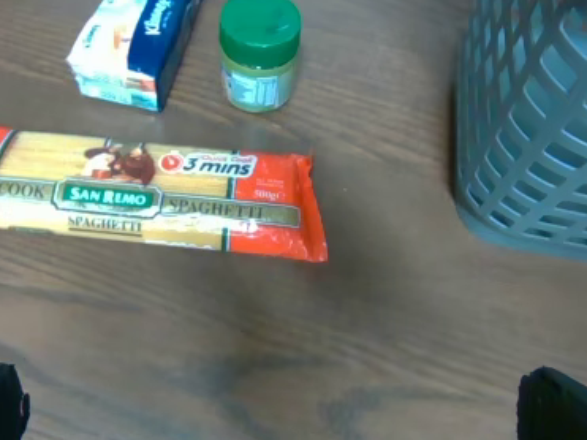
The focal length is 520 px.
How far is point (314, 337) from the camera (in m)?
0.373
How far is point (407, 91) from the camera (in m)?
0.492
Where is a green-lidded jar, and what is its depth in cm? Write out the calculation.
Position in the image: (260, 19)
Edges: (222, 50), (298, 50)
Apparent size = 298 - 222 = 76 px
True size: about 6.0 cm
Distance = focal length * true size / apparent size = 520 * 6.0 / 76 = 41.1 cm
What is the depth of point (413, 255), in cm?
40.9
